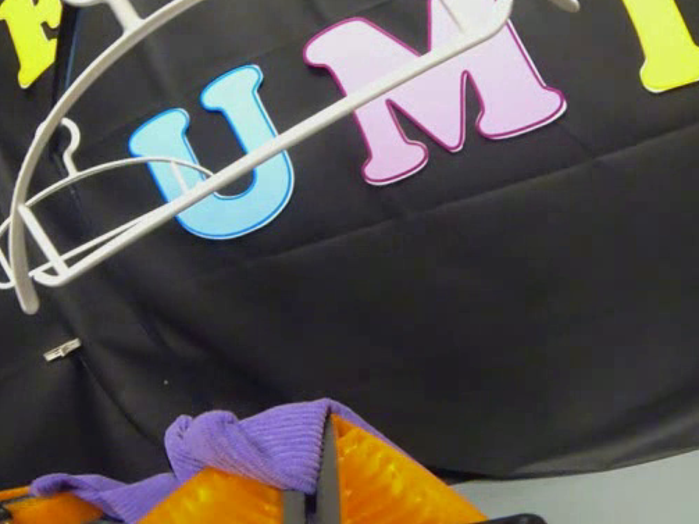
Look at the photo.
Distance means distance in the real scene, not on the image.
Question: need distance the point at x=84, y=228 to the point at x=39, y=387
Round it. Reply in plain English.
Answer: Looks like 52 cm.

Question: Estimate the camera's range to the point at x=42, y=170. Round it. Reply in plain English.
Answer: The depth is 83 cm.

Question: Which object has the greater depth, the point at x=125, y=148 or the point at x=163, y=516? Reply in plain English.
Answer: Probably the point at x=125, y=148.

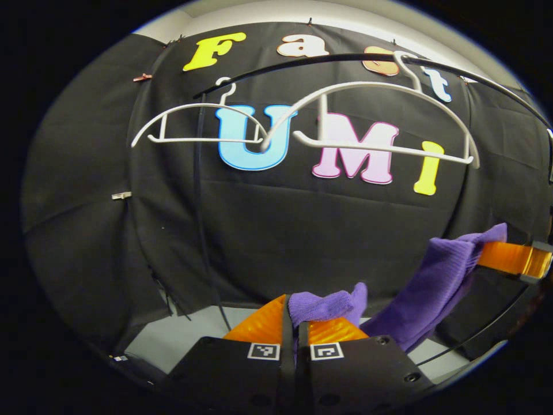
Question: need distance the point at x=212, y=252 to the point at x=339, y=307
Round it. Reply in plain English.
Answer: Looks like 88 cm.

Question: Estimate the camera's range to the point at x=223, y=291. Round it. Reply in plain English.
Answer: The depth is 99 cm.

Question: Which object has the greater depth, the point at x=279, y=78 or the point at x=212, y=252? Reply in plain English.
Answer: Probably the point at x=212, y=252.

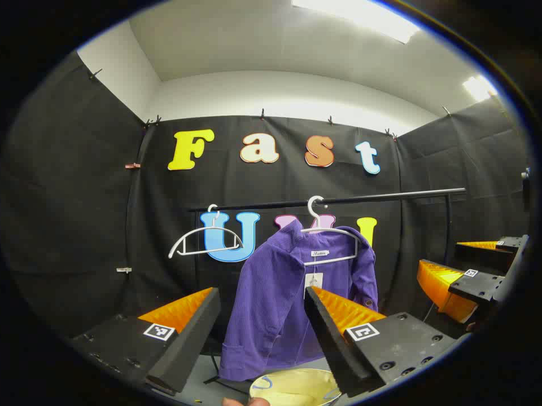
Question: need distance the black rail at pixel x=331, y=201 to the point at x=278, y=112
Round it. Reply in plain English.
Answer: Looks like 111 cm.

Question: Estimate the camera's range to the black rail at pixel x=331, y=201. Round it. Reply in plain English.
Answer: The depth is 45 cm.

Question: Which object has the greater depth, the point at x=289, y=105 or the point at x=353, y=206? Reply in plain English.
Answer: Probably the point at x=289, y=105.

